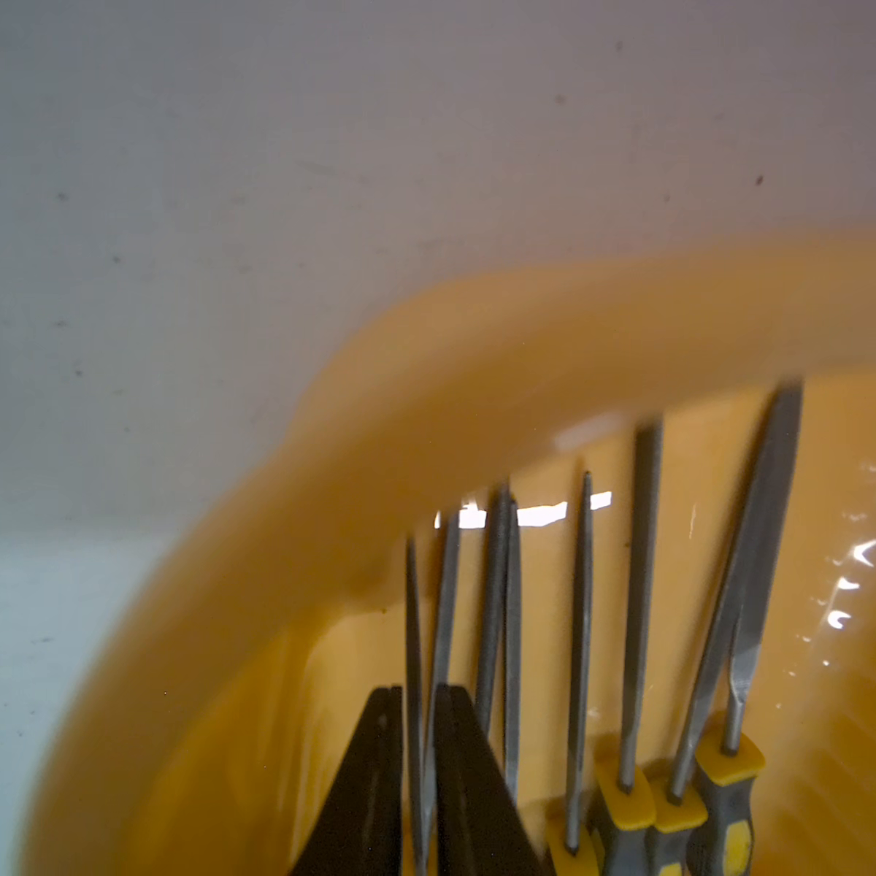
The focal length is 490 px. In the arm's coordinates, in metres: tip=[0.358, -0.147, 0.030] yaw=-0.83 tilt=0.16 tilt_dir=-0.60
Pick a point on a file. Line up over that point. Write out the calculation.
File: pixel (416, 609)
Spot straight below the gripper: (411, 631)
Error right in the image ≈ 0.001 m
Error up in the image ≈ 0.006 m
Image right, in the arm's axes = (cos(yaw), sin(yaw)) = (cos(-0.83), sin(-0.83)) = (0.675, -0.738)
Image up, in the arm's axes = (-sin(yaw), cos(yaw)) = (0.738, 0.675)
Move = error right · image right + error up · image up = 0.001 · (0.675, -0.738) + 0.006 · (0.738, 0.675) = (0.005, 0.003) m
Target = tip + move = (0.358, -0.147) + (0.005, 0.003) = (0.363, -0.144) m
Distance to move = √(0.005² + 0.003²) = 0.006 m
Lined up before moving (within 0.02 m)? 0.006 < 0.02, so yes
